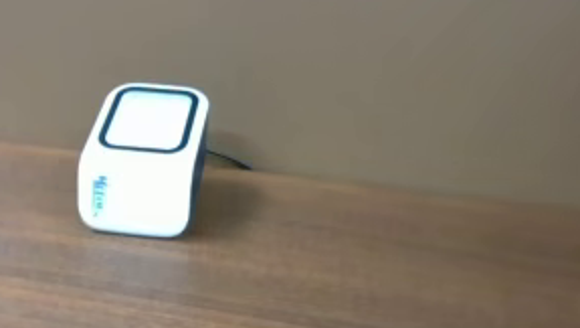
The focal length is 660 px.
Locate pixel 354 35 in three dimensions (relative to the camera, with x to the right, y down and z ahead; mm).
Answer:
(56, -113, 592)

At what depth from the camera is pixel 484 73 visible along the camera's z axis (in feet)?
1.942

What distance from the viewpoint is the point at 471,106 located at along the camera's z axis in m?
0.604

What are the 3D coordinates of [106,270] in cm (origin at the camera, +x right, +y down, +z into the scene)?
(-13.3, 7.7, 46.2)

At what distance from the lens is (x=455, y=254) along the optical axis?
1.731 feet

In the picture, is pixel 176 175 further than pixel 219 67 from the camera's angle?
No

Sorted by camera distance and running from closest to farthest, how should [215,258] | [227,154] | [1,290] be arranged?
1. [1,290]
2. [215,258]
3. [227,154]

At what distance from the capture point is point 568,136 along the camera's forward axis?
1.985ft

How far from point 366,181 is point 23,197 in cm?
31.8

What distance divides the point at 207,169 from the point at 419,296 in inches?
10.30

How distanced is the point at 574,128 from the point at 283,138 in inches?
10.31

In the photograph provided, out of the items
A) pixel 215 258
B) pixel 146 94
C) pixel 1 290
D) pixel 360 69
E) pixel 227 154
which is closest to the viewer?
pixel 1 290

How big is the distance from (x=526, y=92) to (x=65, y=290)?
0.421m

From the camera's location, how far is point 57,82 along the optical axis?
2.103 feet

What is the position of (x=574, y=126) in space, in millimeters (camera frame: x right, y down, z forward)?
(252, -32, 601)

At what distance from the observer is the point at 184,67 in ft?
2.038

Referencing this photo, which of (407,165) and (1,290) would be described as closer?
(1,290)

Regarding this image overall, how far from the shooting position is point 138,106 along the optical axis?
21.61 inches

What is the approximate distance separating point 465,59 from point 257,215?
22.7cm

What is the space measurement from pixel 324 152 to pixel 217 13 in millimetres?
165

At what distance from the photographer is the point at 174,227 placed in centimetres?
50.6

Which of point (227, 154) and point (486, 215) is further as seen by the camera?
point (227, 154)

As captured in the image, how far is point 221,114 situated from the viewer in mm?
635
